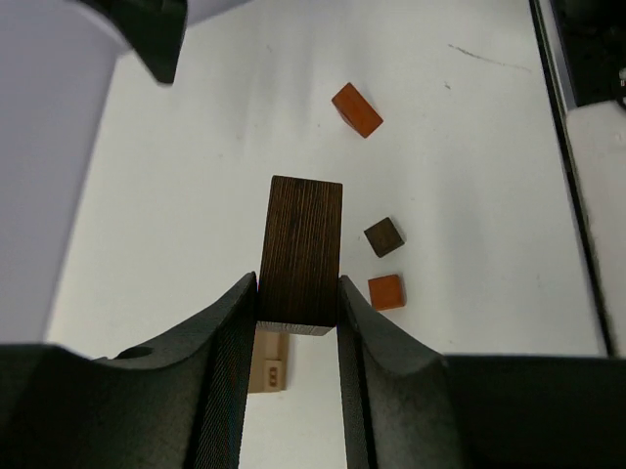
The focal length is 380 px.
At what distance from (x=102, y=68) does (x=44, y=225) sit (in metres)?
0.33

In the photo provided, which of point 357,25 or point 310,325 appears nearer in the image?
point 310,325

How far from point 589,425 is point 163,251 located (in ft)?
1.81

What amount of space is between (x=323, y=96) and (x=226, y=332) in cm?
45.1

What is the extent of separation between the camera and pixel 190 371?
69mm

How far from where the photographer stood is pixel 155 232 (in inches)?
21.72

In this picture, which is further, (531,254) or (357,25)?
(357,25)

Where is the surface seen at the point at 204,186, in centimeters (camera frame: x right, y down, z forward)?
(-15.0, -7.1, 53.6)

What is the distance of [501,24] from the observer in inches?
16.44

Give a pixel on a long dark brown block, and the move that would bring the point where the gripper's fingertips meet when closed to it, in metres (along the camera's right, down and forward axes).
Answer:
(301, 249), offset (0.002, -0.013, -0.001)

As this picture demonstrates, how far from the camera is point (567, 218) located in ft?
1.09

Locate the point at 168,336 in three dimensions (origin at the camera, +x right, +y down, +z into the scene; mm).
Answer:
(-32, 23, 86)

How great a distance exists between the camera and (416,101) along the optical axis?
17.07 inches

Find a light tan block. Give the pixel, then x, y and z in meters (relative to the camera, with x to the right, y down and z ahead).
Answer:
[266,364], at (-0.043, 0.123, 0.367)

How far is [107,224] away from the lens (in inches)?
23.78

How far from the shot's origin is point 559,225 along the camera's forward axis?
1.093 feet

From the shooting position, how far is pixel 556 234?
332 millimetres

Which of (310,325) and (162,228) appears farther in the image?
(162,228)

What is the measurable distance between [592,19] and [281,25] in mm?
396
